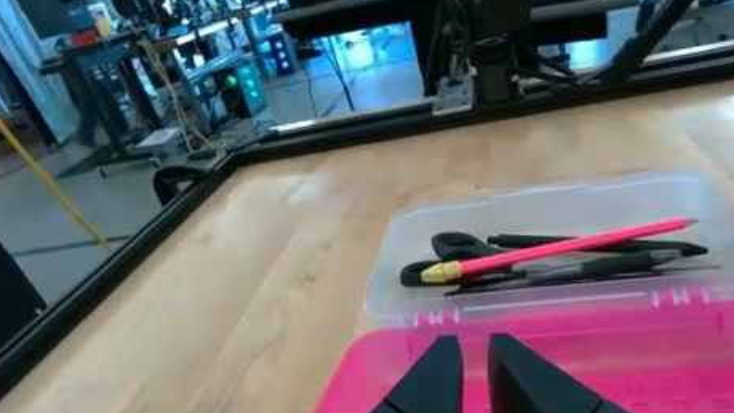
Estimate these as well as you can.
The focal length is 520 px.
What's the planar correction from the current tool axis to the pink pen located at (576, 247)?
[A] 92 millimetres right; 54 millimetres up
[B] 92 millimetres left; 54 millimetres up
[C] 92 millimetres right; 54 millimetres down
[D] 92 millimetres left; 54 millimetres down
[C] 92 millimetres right; 54 millimetres down
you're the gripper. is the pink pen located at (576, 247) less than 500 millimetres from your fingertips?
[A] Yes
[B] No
[A] Yes
